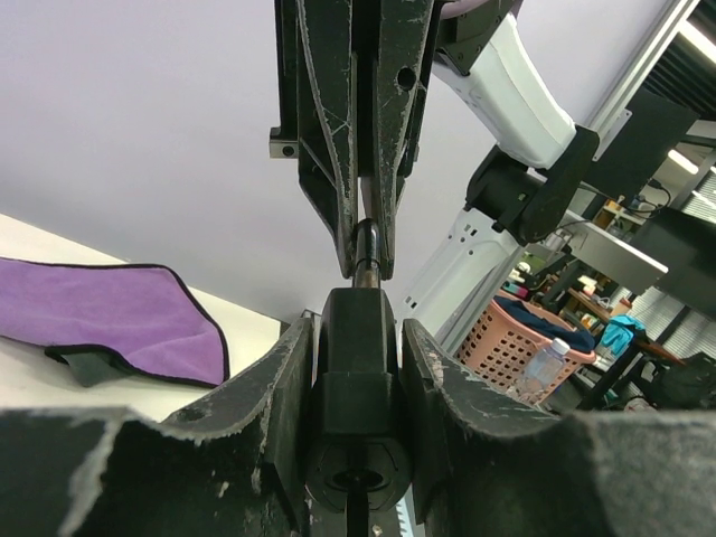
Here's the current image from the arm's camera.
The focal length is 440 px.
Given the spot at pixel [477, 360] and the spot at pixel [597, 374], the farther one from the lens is the spot at pixel [597, 374].
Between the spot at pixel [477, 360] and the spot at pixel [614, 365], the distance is 276 cm.
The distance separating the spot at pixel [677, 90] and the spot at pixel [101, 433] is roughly 432 cm.
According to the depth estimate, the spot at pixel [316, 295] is 84 cm from the camera.
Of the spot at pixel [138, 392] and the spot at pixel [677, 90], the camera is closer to the spot at pixel [138, 392].
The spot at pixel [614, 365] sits 312 cm from the camera.
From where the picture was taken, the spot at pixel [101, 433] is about 3 cm away.
